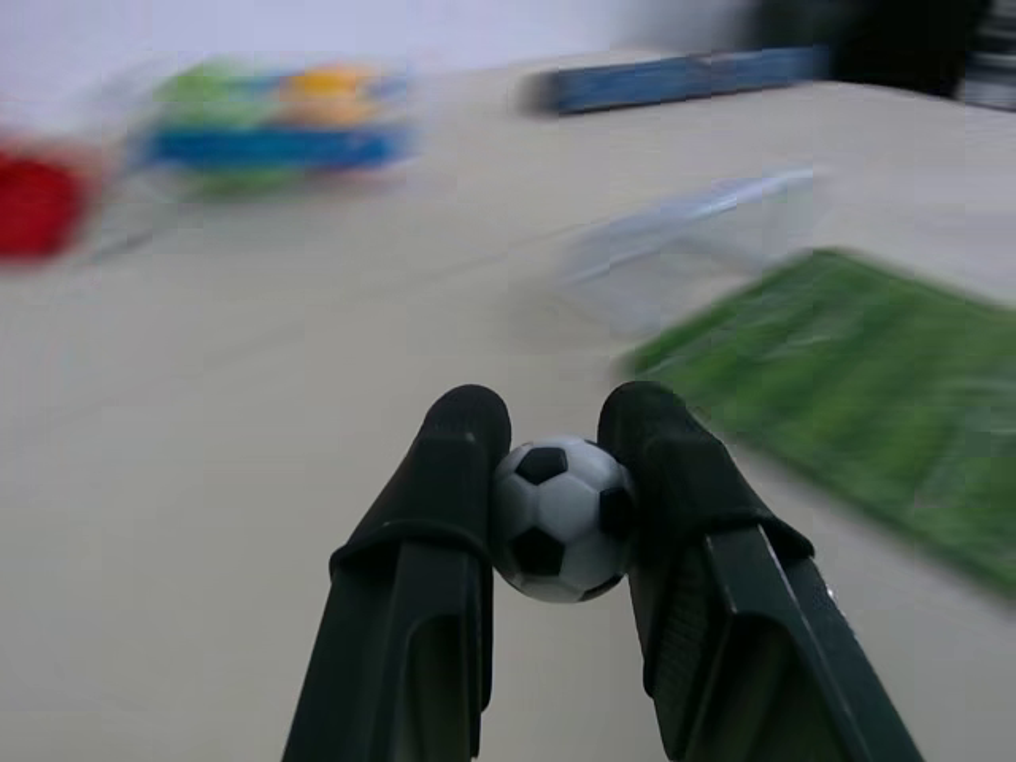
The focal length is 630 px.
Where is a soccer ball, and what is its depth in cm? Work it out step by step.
Pixel: (556, 518)
Opposite edges: (558, 602), (567, 438)
Span in pixels = √((567 - 558)² + (602 - 438)²) = 164 px
True span ≈ 2.1 cm
Distance from the camera = focal length × true span / span in pixels = 630 × 2.1 / 164 = 8.1 cm
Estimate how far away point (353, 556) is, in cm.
6.2
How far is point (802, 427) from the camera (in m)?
0.239
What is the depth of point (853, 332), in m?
0.300
